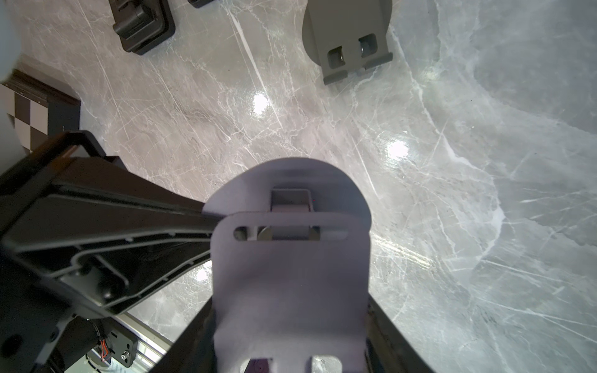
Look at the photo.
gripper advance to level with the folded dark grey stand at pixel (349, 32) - 0.164 metres
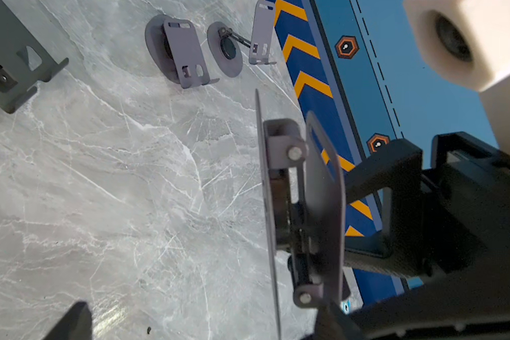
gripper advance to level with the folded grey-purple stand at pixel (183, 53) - 0.332 metres
